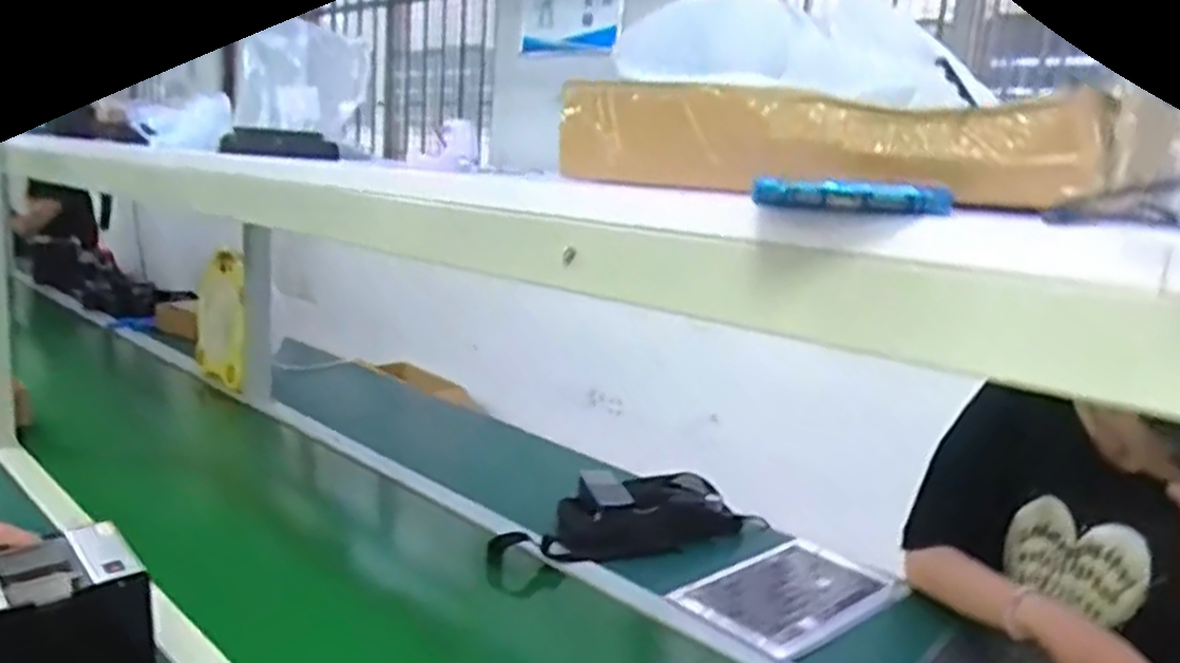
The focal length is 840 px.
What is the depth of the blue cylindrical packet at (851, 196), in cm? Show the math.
Endpoints: (750, 192), (954, 201)
Actual size: about 8.1 cm
Size in pixels = sqrt((954 - 750)^2 + (201 - 192)^2) = 204 px
Distance from the camera = focal length * actual size / size in pixels = 840 * 8.1 / 204 = 33.4 cm
